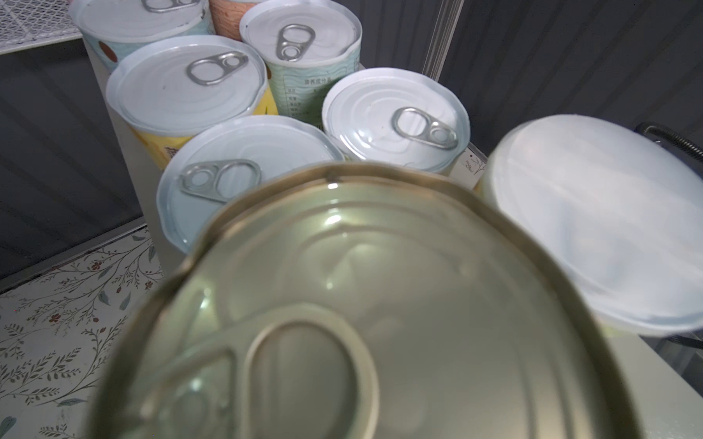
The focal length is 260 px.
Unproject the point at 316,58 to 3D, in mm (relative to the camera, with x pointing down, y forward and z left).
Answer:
(-89, 157, 20)

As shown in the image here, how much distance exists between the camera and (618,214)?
0.080 meters

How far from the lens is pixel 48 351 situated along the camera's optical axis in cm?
43.2

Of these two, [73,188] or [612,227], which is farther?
[73,188]

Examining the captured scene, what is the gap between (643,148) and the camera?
9.3cm

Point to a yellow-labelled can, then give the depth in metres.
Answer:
(190, 88), 0.137 metres

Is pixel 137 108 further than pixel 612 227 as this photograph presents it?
Yes

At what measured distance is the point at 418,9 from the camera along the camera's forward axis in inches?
24.22

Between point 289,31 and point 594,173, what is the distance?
17.4 cm

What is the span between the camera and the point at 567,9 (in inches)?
18.66

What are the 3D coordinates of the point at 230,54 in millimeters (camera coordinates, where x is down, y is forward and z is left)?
(-87, 152, 68)

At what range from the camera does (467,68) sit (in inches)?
27.20

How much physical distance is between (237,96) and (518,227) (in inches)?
5.48

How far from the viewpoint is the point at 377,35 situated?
0.601m

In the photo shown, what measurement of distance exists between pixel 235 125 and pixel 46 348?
1.931 ft

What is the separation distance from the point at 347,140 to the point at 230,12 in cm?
14.2

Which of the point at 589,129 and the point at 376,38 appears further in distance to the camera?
the point at 376,38

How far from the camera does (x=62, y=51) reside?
1.142 feet
